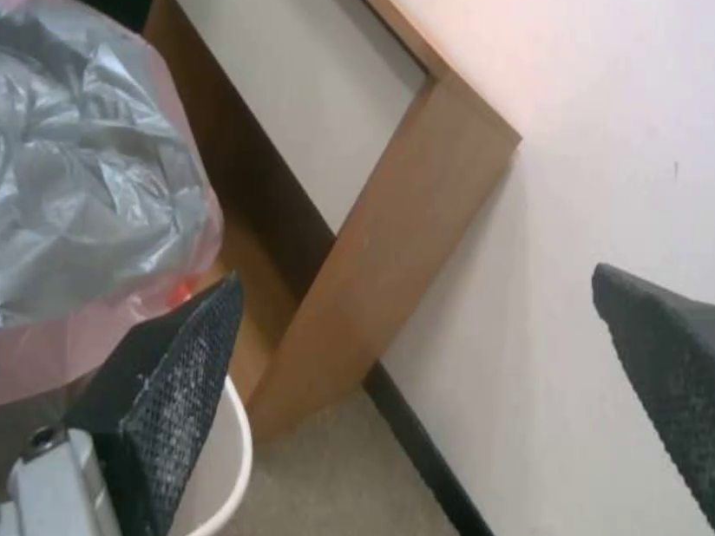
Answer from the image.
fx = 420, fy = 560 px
Prompt: Depth of point (489, 313) from the viewer? A rough figure will do. Say it as you would aloud.
Response: twenty-seven inches

Prompt: Compute the depth of the wall at (624, 117) in camera coordinates. A rough figure will do. Say it as you would aloud.
Response: twenty-two inches

Prompt: Range to point (639, 432)? A rough figure will do. Say it as you would aloud.
Response: twenty-three inches

